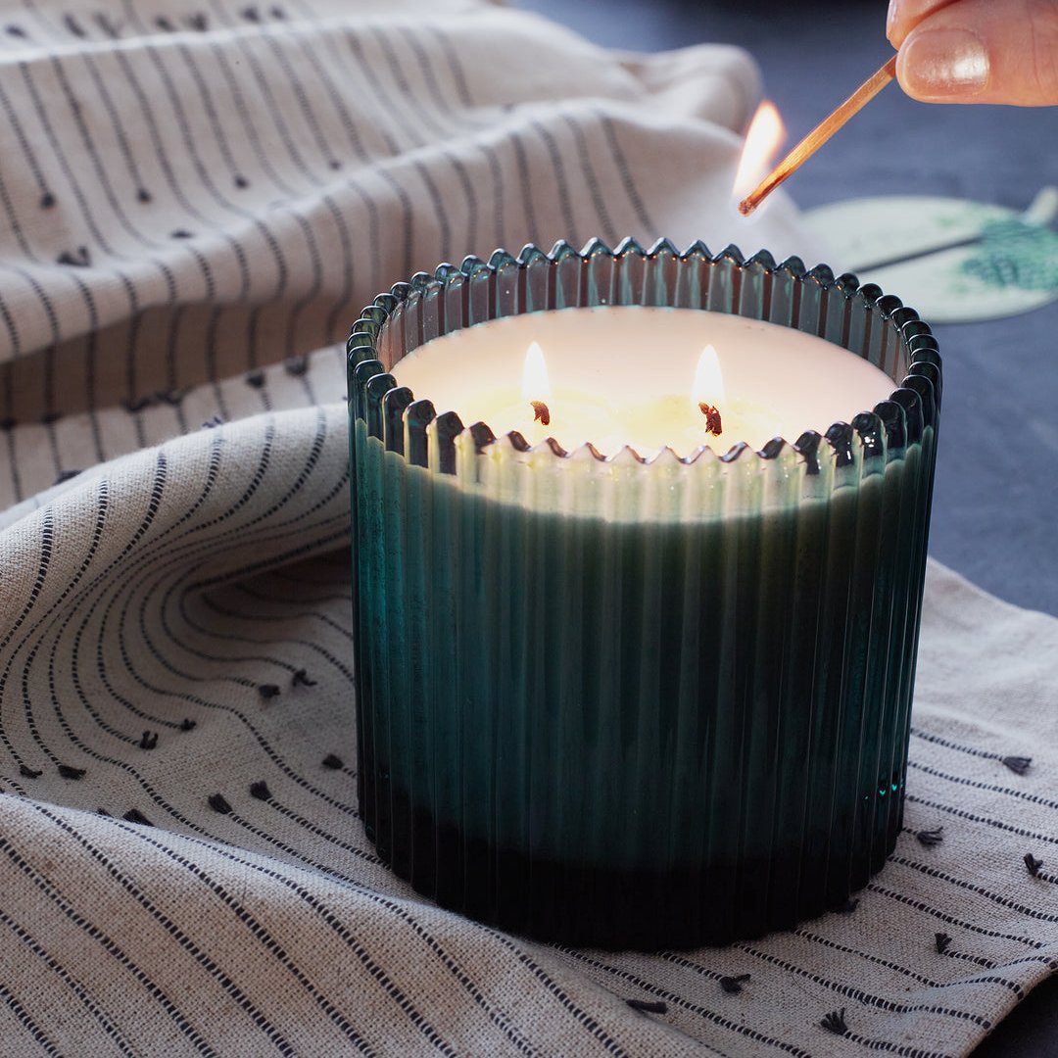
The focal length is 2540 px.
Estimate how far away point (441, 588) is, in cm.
41.6
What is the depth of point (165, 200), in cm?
61.5
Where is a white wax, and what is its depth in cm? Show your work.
Position in the image: (643, 378)
Edge pixels: (397, 369), (891, 386)
Span in the image = sqrt((891 - 397)**2 + (386 - 369)**2) = 494 px
Physical span ~ 8.8 cm
Depth = focal length * physical span / span in the image = 2540 * 8.8 / 494 = 45.2 cm
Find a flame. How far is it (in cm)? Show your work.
Position in the image: (758, 148)
Edge pixels: (741, 198), (775, 105)
Span in the image = sqrt((775 - 741)**2 + (198 - 105)**2) = 99 px
Physical span ~ 1.9 cm
Depth = focal length * physical span / span in the image = 2540 * 1.9 / 99 = 48.7 cm
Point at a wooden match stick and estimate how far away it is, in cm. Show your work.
Position in the image: (817, 137)
Edge pixels: (739, 212), (895, 62)
Span in the image = sqrt((895 - 739)**2 + (212 - 62)**2) = 216 px
Physical span ~ 3.7 cm
Depth = focal length * physical span / span in the image = 2540 * 3.7 / 216 = 43.5 cm
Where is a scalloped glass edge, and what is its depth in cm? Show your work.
Position in the image: (650, 288)
Edge pixels: (351, 334), (935, 343)
Span in the image = sqrt((935 - 351)**2 + (343 - 334)**2) = 584 px
Physical span ~ 10.5 cm
Depth = focal length * physical span / span in the image = 2540 * 10.5 / 584 = 45.7 cm
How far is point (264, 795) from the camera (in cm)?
47.0
